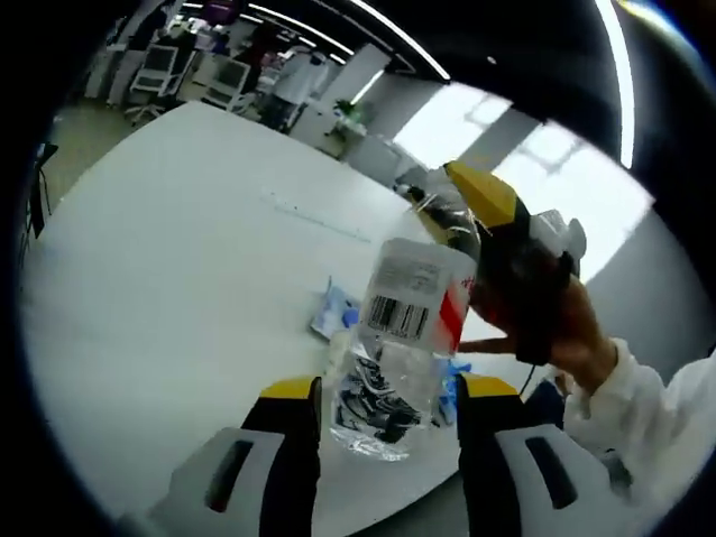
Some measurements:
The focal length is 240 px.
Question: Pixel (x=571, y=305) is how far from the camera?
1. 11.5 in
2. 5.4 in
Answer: 2. 5.4 in

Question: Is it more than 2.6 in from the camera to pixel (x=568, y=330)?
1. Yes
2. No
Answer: 1. Yes

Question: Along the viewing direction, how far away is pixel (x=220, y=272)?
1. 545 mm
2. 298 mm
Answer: 2. 298 mm

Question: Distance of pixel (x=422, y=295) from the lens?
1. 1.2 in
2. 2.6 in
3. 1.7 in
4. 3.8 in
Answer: 4. 3.8 in

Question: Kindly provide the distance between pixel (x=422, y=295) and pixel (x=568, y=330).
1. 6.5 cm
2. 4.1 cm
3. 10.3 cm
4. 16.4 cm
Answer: 4. 16.4 cm

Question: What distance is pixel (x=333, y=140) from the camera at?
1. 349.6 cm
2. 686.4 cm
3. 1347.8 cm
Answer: 1. 349.6 cm

